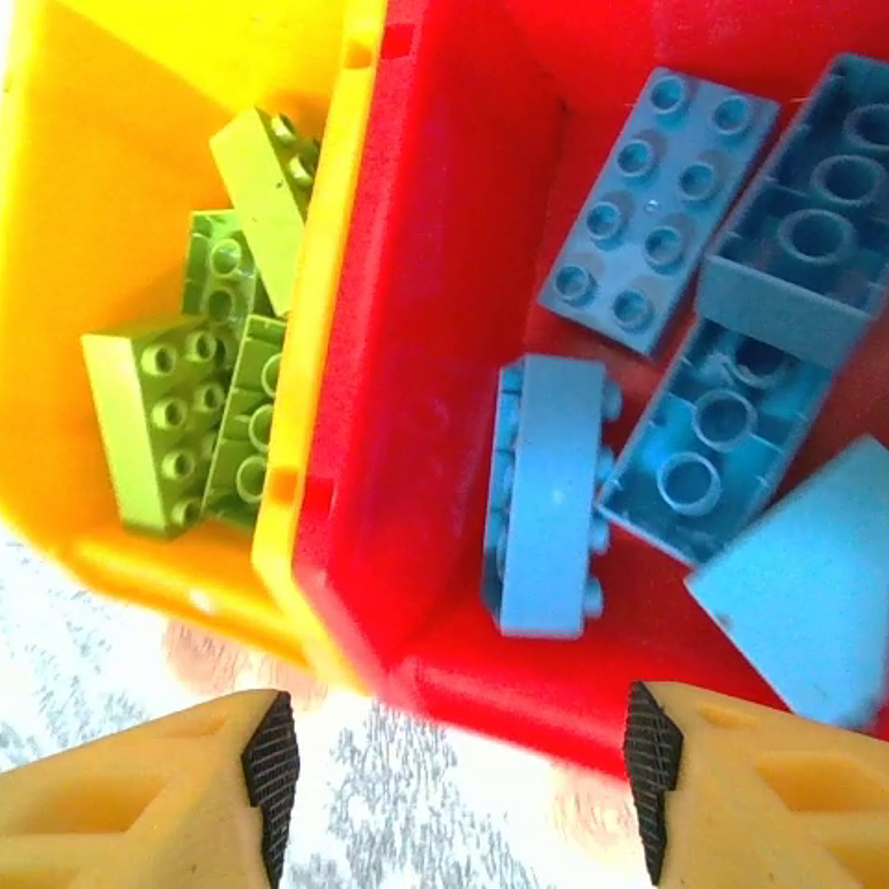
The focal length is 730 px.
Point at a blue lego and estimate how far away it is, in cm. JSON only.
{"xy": [554, 402], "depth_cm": 17.0}
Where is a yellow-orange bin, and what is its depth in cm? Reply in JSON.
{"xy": [119, 91], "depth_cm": 20.7}
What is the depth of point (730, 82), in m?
0.17
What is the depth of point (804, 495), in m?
0.14
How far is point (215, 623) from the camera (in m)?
0.21
